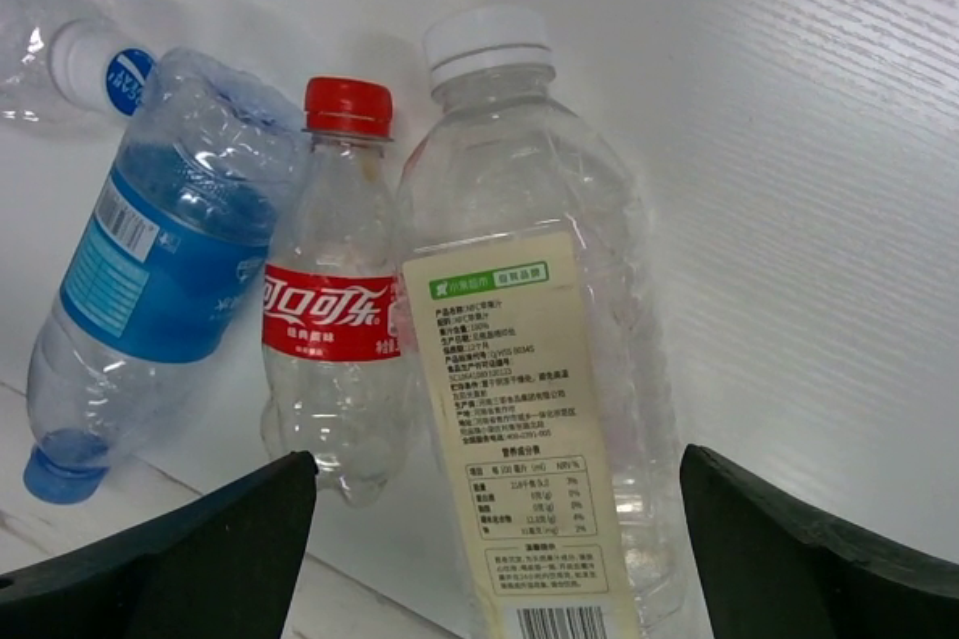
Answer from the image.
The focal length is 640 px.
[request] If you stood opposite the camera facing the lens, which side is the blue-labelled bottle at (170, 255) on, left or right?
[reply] right
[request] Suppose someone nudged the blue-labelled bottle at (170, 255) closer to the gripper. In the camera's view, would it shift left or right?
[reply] right
